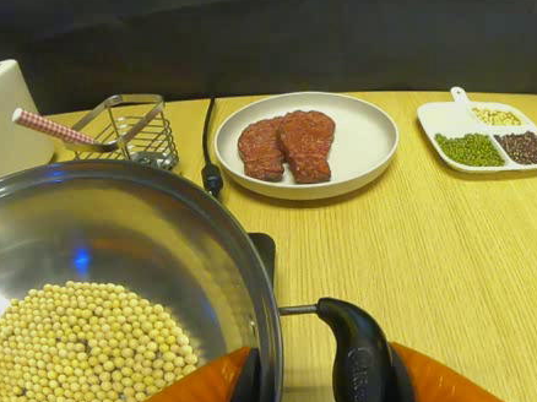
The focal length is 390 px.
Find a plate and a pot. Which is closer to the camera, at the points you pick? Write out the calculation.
Plate: at (365, 129), depth: about 47.9 cm
Pot: at (77, 221), depth: about 22.6 cm
Depths: 22.6 < 47.9
Closer: pot
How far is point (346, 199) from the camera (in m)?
0.392
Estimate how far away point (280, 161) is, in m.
0.416
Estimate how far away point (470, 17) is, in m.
0.497
